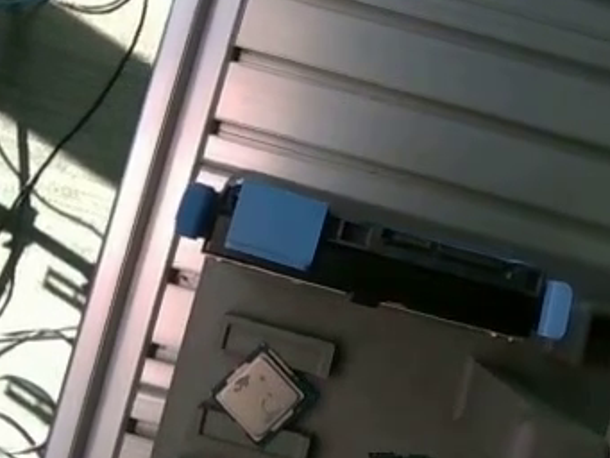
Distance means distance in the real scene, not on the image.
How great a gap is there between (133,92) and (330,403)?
3.218 ft

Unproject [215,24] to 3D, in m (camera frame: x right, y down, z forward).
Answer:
(-0.046, -0.107, 0.371)

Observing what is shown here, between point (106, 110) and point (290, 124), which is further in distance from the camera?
point (106, 110)

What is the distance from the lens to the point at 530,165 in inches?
14.15

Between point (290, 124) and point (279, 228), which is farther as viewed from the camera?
point (290, 124)

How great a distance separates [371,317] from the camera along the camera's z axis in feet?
1.16

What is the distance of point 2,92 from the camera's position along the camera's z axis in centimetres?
124.1

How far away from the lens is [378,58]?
0.37m

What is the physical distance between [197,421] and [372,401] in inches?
3.41

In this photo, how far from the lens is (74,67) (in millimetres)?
1236

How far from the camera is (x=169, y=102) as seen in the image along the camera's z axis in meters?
0.37

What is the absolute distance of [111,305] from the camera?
0.37 meters

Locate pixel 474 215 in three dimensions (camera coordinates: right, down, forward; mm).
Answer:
(88, -7, 362)

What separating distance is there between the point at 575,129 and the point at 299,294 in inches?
6.53

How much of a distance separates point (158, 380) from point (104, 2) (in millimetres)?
1018

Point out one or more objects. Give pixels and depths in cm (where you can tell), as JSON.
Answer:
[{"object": "grey fixture tray", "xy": [496, 403]}, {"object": "slotted table", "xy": [585, 11], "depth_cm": 35.9}, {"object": "loose processor chip", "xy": [260, 396], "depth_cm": 34.6}, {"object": "disk", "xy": [380, 265], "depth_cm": 20.9}]

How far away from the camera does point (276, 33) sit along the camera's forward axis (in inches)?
14.55

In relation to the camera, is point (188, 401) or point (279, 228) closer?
point (279, 228)
